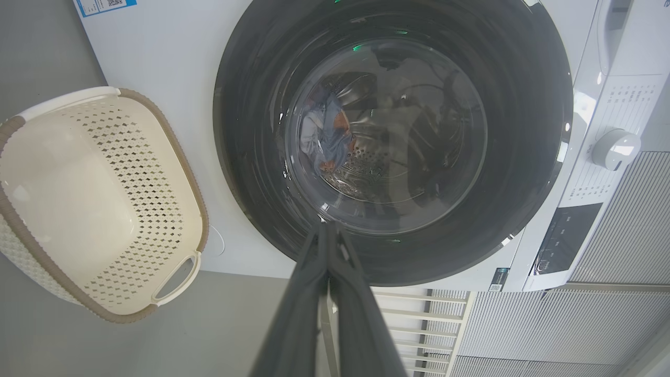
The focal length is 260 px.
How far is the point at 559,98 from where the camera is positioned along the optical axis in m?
0.282

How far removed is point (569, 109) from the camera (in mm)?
287

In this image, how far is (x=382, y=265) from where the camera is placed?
431mm

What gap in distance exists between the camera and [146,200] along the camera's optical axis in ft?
1.523

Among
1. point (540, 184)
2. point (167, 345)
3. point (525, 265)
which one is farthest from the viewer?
point (167, 345)

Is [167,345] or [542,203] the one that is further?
[167,345]

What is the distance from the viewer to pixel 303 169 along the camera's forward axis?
457mm

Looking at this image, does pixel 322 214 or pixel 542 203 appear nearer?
pixel 542 203

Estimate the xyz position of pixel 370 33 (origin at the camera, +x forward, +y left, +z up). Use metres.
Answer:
(0.326, -0.044, 0.191)

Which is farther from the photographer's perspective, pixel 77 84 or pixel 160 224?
pixel 160 224

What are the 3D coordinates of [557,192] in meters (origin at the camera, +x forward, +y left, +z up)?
(0.351, -0.309, -0.015)

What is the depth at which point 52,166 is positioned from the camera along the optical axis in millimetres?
354

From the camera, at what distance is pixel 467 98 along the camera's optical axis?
1.122 feet

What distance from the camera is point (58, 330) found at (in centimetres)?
34.0

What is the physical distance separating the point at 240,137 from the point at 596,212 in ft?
1.737

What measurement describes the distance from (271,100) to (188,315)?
0.559m

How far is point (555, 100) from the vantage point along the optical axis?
0.935ft

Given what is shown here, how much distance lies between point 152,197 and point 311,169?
29.5cm

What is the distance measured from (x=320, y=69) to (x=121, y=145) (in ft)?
1.149

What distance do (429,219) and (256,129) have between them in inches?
11.87

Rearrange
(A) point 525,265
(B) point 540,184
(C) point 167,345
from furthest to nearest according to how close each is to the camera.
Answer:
1. (C) point 167,345
2. (A) point 525,265
3. (B) point 540,184

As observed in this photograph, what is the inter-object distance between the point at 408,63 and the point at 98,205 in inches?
21.60

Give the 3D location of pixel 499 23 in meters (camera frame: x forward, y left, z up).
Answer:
(0.275, -0.179, 0.175)
